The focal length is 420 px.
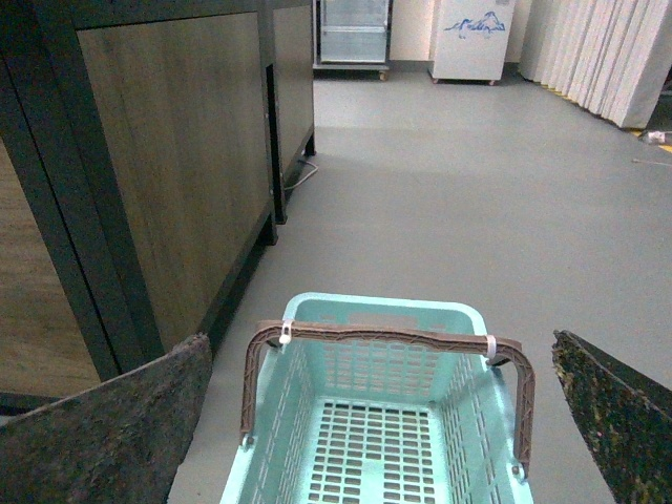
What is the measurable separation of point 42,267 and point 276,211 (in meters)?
0.79

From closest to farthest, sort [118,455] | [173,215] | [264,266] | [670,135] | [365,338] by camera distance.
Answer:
[118,455]
[365,338]
[173,215]
[264,266]
[670,135]

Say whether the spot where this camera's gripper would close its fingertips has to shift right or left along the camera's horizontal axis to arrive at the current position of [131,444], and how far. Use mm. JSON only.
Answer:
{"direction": "left", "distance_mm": 44}

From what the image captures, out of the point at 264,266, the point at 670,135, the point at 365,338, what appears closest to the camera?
the point at 365,338

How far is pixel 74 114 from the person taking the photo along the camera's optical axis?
0.36 meters

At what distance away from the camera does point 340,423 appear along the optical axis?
2.171 feet

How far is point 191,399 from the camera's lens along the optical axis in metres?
0.09

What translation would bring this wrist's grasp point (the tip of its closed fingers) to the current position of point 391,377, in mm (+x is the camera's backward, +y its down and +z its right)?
(-565, 169, 80)

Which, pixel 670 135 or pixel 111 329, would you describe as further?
pixel 670 135

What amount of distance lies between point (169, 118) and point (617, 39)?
251.2 cm

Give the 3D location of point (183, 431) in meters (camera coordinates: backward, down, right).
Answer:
(-0.086, 0.036, -0.032)

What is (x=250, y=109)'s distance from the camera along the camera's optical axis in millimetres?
880

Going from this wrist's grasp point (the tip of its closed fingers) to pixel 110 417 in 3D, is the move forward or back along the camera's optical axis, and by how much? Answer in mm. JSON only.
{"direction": "back", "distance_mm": 35}

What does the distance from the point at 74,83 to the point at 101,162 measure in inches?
2.85

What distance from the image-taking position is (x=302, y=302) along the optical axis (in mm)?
607

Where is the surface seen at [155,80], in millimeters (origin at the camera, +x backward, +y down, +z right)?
(-496, -212, -214)

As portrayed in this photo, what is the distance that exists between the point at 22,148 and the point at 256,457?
367mm

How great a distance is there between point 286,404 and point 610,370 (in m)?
0.50

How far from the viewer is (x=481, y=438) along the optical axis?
486mm

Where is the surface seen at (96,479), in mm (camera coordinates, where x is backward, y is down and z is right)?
(-63, 34, -37)

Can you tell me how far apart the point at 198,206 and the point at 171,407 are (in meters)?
0.60

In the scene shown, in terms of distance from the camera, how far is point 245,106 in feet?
2.78

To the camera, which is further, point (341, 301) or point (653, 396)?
point (341, 301)

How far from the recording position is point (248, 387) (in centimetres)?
42.2

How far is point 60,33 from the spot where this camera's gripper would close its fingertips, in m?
0.39

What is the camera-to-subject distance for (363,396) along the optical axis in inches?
27.29

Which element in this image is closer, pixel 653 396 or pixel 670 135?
pixel 653 396
